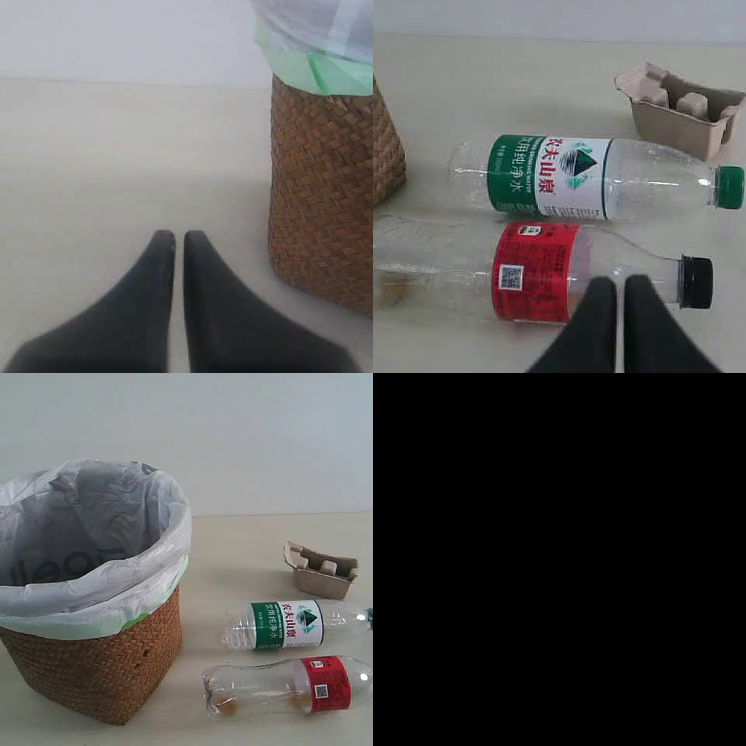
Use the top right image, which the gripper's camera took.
In 3D, how far are the fingertips from the QR code seen at (511, 278)?
17.5 centimeters

